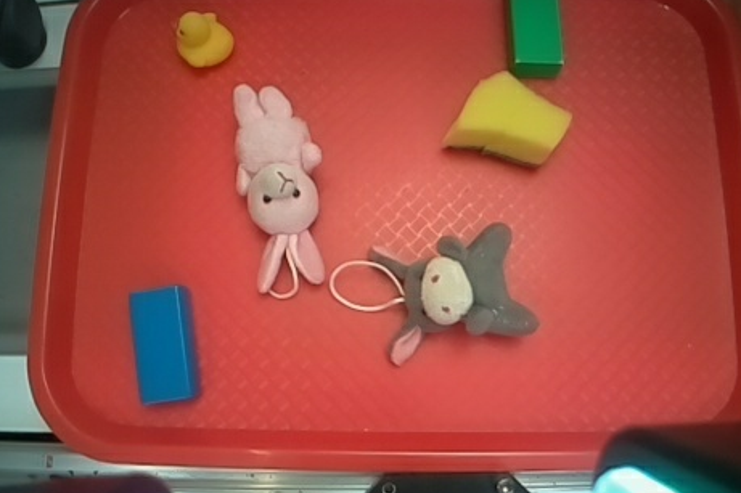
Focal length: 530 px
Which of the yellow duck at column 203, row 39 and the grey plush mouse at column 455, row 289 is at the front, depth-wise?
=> grey plush mouse
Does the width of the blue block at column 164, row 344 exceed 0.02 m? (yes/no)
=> Yes.
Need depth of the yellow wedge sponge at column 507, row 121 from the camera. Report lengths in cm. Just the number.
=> 28.9
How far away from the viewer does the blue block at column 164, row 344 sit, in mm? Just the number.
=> 287
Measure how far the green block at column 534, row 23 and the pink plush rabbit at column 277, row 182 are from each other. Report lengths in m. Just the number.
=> 0.182
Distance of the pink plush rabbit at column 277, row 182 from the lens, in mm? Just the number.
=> 275
